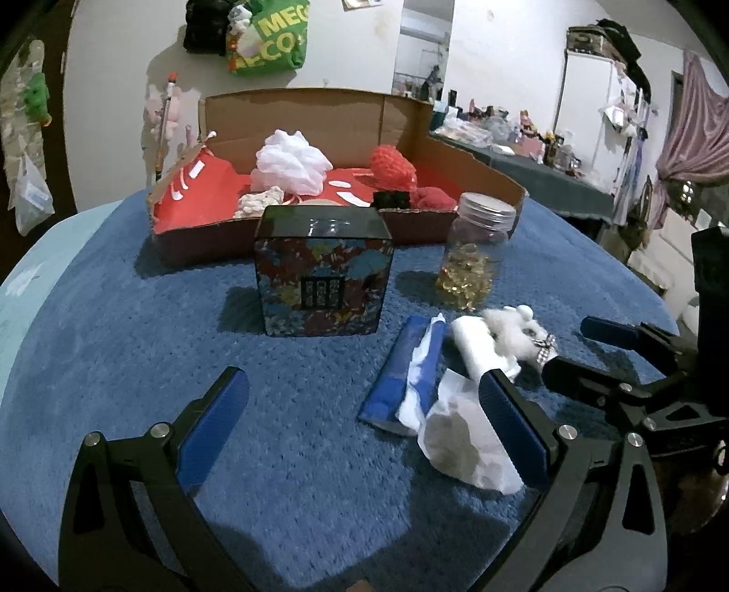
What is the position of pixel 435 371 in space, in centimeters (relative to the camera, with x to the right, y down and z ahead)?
(3.8, 4.2, 13.8)

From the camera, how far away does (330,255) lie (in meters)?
0.131

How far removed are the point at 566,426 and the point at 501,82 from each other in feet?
6.130

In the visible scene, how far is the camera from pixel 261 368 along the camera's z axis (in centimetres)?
13.9

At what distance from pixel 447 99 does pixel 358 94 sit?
1.201 metres

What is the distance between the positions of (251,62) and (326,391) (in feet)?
3.932

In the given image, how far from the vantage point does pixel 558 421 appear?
0.121 meters

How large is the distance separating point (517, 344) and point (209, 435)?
0.154 meters

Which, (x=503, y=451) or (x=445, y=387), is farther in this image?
(x=445, y=387)

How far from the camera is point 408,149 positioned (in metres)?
0.441

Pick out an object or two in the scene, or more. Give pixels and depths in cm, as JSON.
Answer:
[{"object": "dark patterned tin", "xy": [324, 273], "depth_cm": 13.6}, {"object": "white roll", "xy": [476, 346], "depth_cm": 14.5}, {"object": "white puff", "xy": [292, 162], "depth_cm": 28.3}, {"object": "blue tube", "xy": [401, 369], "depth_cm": 13.4}]

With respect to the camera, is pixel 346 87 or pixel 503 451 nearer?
pixel 503 451

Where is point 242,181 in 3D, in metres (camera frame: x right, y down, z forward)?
(-0.171, -0.156, 0.356)

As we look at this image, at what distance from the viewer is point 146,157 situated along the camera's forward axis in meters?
0.910

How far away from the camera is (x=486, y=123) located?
42.98 inches

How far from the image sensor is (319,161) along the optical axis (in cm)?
30.5

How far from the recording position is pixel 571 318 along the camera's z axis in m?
0.198

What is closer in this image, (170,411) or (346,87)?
(170,411)
